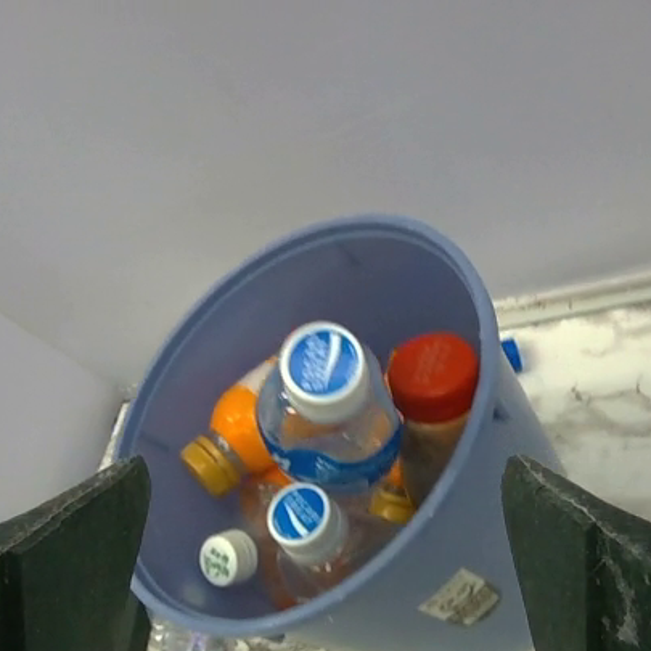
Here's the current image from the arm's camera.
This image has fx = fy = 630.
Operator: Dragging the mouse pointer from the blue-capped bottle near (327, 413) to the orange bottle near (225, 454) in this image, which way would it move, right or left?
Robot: left
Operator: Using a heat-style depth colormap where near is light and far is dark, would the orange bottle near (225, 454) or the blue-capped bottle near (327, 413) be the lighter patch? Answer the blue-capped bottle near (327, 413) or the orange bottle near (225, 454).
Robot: the blue-capped bottle
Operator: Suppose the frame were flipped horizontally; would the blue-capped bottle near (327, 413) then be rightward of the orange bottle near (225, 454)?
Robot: no
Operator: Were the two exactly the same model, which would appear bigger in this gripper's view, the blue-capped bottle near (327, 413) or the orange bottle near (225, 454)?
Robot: the blue-capped bottle
